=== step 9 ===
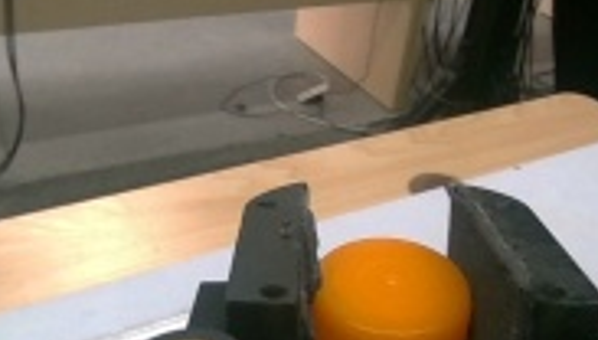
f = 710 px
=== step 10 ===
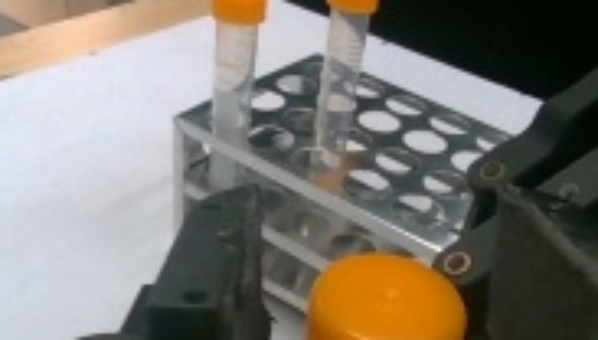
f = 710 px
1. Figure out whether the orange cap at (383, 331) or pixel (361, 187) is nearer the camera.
the orange cap at (383, 331)
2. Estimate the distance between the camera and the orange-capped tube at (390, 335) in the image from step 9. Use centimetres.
8.7 cm
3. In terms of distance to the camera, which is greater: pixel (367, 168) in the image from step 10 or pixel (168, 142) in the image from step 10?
pixel (168, 142) in the image from step 10
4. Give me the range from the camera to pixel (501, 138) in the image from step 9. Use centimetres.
59.8 cm
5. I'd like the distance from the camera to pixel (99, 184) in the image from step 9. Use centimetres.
162.1 cm
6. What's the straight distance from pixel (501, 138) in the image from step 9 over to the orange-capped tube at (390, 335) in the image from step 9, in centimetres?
53.7 cm
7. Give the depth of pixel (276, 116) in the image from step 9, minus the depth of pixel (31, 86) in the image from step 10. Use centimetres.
150.5 cm
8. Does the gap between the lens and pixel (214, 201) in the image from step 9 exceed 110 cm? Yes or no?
no
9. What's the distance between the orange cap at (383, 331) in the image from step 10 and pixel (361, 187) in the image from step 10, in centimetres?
18.0 cm
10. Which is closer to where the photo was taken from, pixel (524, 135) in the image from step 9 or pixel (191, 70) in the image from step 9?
pixel (524, 135) in the image from step 9
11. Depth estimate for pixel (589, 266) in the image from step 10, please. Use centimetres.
7.1 cm
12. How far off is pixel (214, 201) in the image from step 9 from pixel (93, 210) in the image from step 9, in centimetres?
7.9 cm
